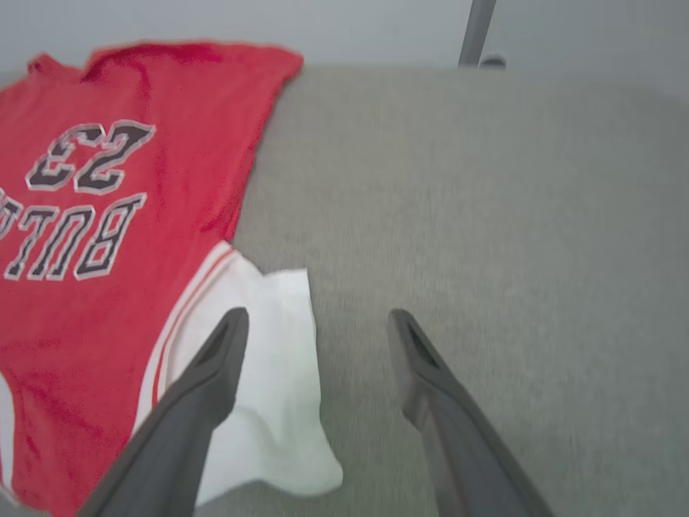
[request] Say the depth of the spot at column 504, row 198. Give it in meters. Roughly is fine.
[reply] 0.26 m
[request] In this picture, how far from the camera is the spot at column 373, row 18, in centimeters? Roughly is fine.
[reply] 52 cm
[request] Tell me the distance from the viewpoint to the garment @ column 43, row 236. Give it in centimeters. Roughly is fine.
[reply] 24 cm
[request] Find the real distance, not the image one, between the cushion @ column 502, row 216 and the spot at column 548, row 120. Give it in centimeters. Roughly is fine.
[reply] 13 cm
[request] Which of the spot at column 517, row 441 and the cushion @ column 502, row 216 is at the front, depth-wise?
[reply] The spot at column 517, row 441
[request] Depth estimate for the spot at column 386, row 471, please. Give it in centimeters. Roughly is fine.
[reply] 18 cm
